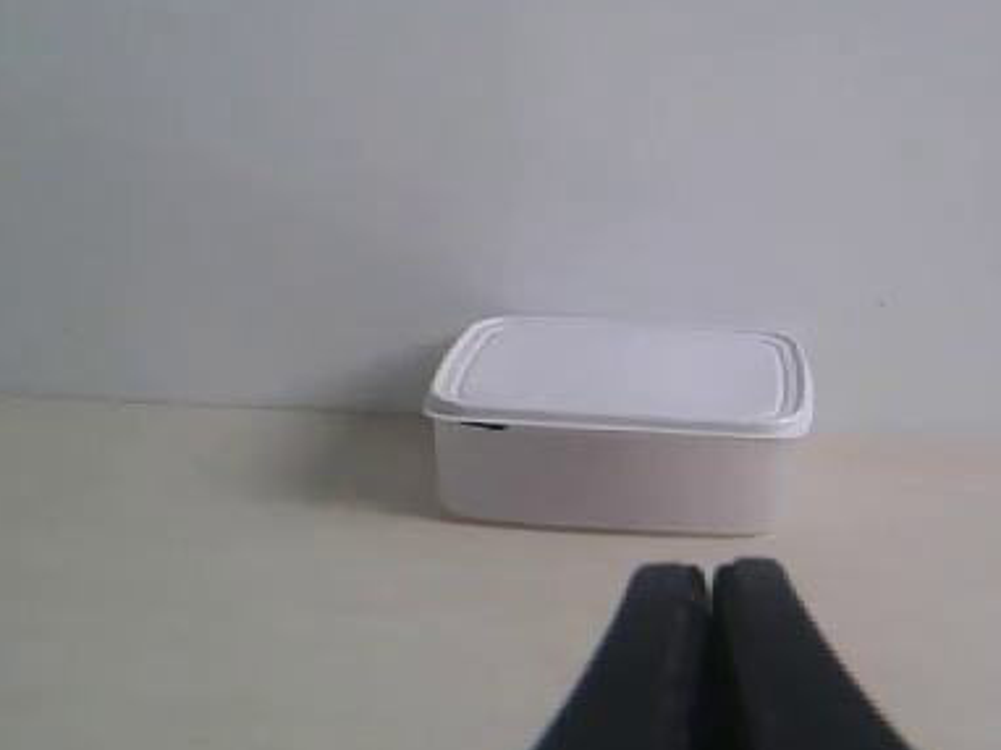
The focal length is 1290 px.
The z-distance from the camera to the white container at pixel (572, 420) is 602 mm.
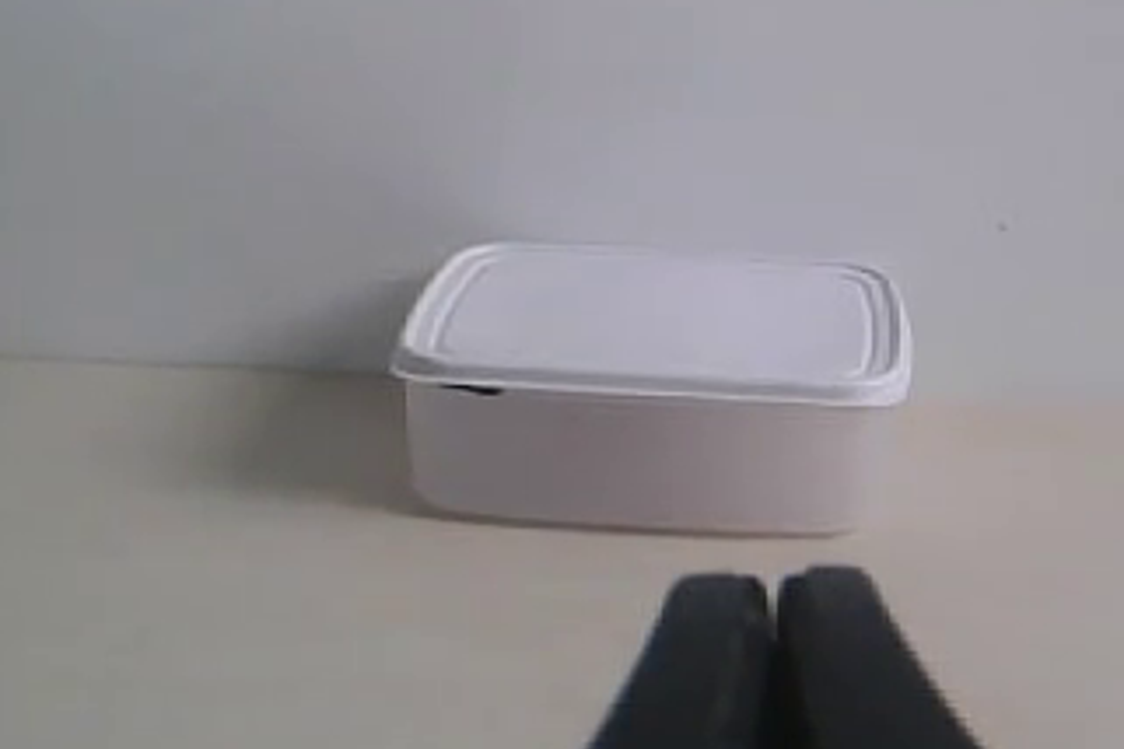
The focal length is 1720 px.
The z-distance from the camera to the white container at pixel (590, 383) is 601 mm.
